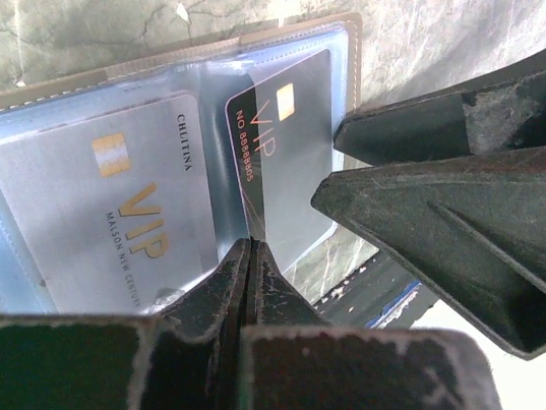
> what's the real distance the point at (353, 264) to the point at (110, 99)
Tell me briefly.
Around 172 mm.
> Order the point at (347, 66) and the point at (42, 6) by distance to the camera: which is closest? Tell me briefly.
The point at (42, 6) is nearer.
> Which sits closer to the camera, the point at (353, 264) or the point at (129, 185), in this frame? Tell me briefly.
It looks like the point at (129, 185) is nearer.
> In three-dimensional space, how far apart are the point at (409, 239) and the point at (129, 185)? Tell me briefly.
Somewhere around 85 mm.
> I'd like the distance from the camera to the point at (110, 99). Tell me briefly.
It's 102 mm away.
